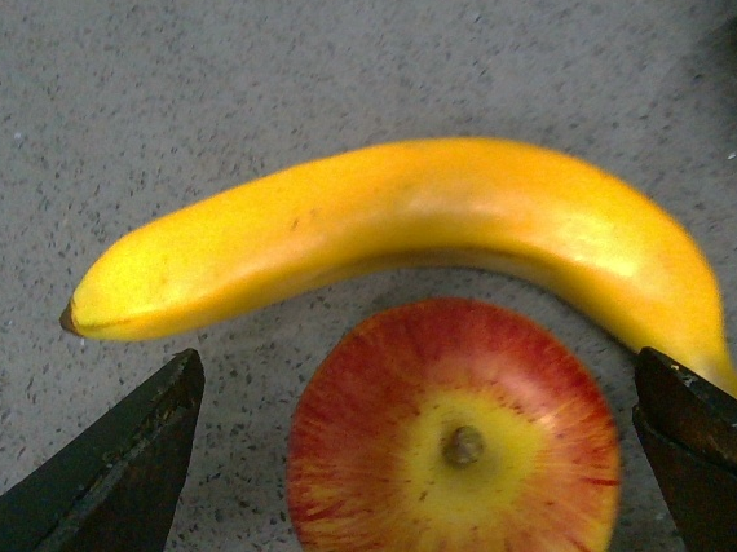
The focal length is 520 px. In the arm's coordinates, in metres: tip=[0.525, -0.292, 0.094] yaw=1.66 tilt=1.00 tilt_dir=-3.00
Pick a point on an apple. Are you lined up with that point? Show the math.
Apple: pixel (454, 450)
Spot straight below the gripper: (407, 357)
Error right in the picture ≈ 0.007 m
Error up in the picture ≈ -0.018 m
Picture right, in the arm's axes = (cos(yaw), sin(yaw)) = (cos(1.66), sin(1.66)) = (-0.089, 0.996)
Picture up, in the arm's axes = (-sin(yaw), cos(yaw)) = (-0.996, -0.089)
Move = error right × picture right + error up × picture up = 0.007 × (-0.089, 0.996) + (-0.018) × (-0.996, -0.089) = (0.017, 0.009) m
Target = tip + move = (0.525, -0.292) + (0.017, 0.009) = (0.542, -0.283) m
Length of the move = √(0.017² + 0.009²) = 0.019 m
Lined up (within 0.02 m)? 0.019 < 0.02, so yes
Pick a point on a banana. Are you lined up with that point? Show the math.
Banana: pixel (402, 222)
Spot straight below the gripper: (407, 357)
Error right in the picture ≈ 0.000 m
Error up in the picture ≈ 0.042 m
Picture right, in the arm's axes = (cos(yaw), sin(yaw)) = (cos(1.66), sin(1.66)) = (-0.089, 0.996)
Picture up, in the arm's axes = (-sin(yaw), cos(yaw)) = (-0.996, -0.089)
Move = error right × picture right + error up × picture up = 0.000 × (-0.089, 0.996) + 0.042 × (-0.996, -0.089) = (-0.042, -0.004) m
Target = tip + move = (0.525, -0.292) + (-0.042, -0.004) = (0.483, -0.296) m
Length of the move = √((-0.042)² + (-0.004)²) = 0.042 m
Lined up (within 0.02 m)? 0.042 ≥ 0.02, so no
